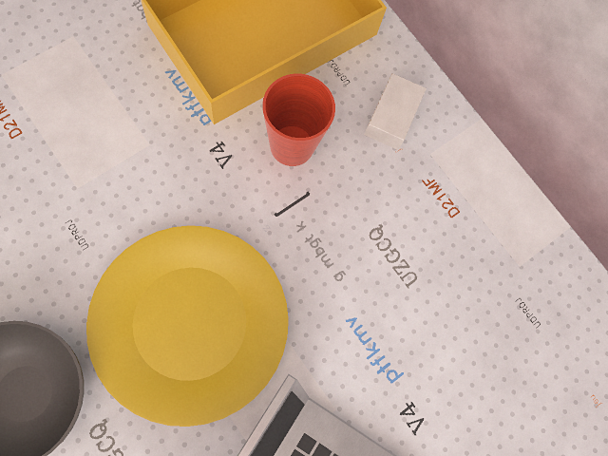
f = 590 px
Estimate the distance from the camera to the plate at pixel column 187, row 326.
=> approx. 0.65 m
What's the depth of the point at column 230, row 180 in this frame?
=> approx. 0.70 m
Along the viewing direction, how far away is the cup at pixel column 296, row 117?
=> approx. 0.70 m
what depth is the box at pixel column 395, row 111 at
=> approx. 0.71 m
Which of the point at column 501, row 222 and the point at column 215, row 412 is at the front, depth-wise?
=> the point at column 215, row 412
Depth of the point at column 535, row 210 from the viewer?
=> approx. 0.73 m
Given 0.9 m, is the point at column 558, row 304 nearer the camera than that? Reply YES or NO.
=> YES
